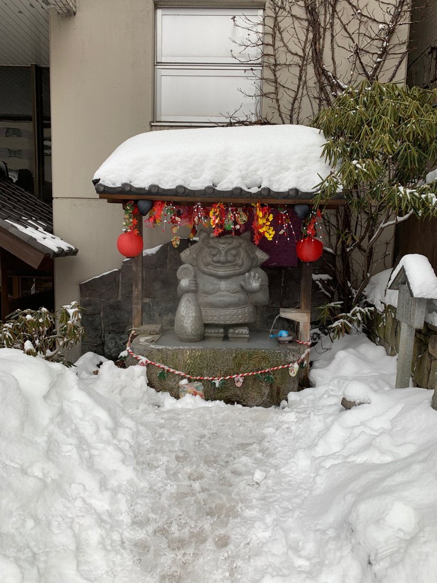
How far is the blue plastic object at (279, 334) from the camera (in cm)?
523.8
